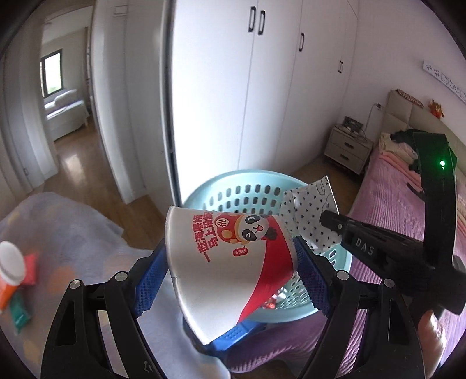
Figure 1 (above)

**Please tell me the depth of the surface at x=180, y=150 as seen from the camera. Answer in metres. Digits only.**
0.588

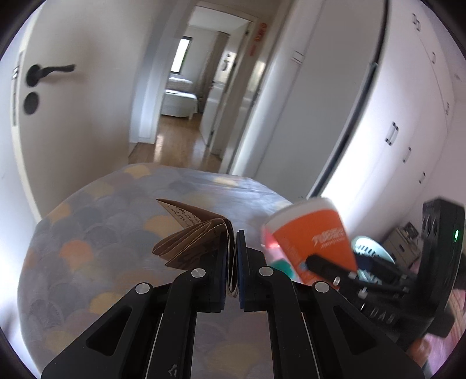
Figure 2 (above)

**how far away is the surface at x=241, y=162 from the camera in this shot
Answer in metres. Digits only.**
1.238

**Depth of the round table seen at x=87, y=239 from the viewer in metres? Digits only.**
0.185

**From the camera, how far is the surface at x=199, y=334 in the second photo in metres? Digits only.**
0.151

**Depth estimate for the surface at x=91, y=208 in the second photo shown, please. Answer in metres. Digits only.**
0.226

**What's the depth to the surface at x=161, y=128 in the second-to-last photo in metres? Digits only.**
0.546

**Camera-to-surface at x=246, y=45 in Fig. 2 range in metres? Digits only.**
1.588

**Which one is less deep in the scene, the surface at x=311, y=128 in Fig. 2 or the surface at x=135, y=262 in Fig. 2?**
surface at x=135, y=262 in Fig. 2

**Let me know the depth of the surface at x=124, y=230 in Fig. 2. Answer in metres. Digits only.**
0.223

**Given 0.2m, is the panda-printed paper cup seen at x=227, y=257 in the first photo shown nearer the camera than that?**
Yes.

